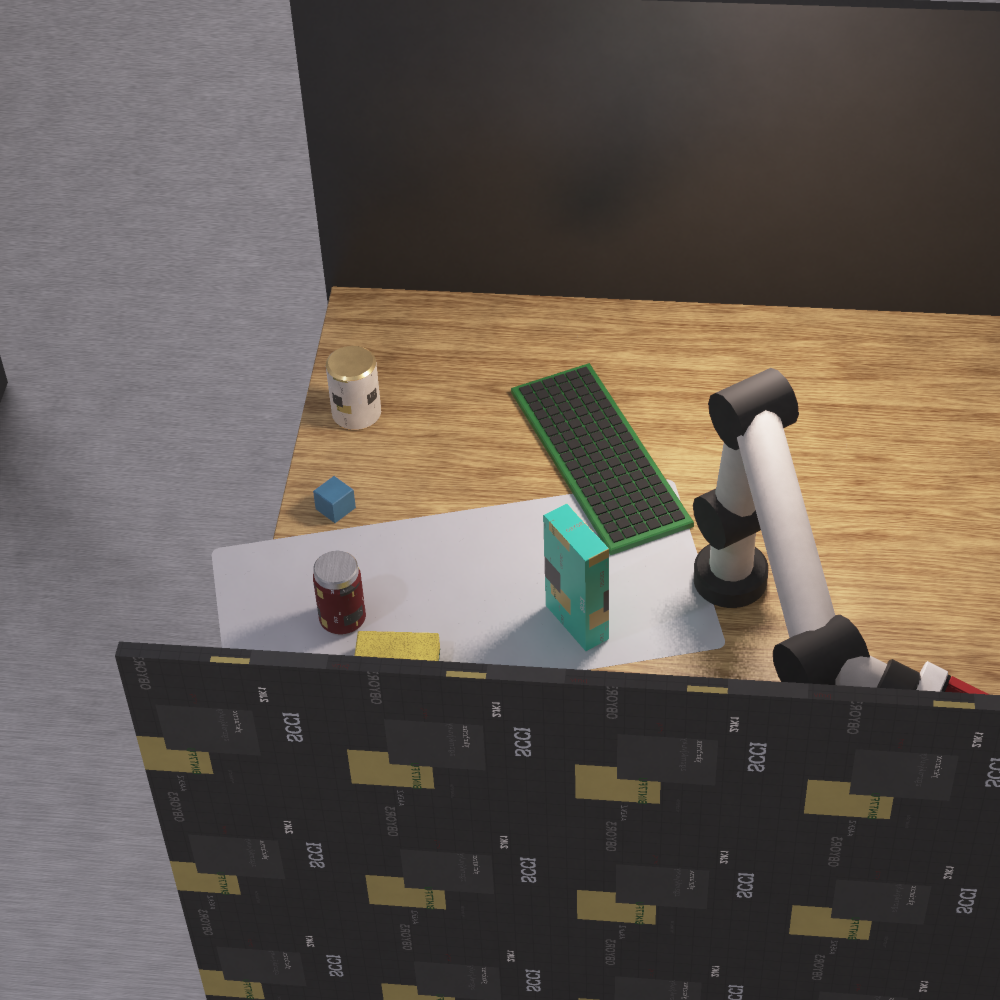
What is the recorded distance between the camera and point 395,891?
258.6 centimetres

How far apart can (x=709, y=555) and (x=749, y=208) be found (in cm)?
57.8

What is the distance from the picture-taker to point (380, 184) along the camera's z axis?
3.249 metres

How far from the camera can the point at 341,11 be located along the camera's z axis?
3.024 meters

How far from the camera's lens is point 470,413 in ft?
10.531

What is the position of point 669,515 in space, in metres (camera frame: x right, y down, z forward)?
(0.240, 0.022, 3.038)

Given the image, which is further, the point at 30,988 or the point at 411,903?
the point at 30,988

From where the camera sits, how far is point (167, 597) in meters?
3.783

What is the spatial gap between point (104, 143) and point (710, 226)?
6.191 feet

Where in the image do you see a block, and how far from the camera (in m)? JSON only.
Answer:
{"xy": [334, 499], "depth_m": 3.044}

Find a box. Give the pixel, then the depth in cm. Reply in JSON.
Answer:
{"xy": [576, 576], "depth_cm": 280.5}

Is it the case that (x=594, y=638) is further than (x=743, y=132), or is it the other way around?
(x=743, y=132)

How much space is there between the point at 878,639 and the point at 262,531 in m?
1.372

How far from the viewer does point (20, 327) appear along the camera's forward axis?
4.275 metres

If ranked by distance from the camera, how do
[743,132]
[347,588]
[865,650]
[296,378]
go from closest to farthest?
[865,650]
[347,588]
[743,132]
[296,378]

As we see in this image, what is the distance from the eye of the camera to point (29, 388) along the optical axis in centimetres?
415.6

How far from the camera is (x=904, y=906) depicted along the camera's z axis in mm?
2494

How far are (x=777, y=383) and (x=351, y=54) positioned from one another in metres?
0.851

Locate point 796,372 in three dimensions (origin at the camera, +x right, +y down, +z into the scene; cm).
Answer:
(44.9, -19.3, 324.5)
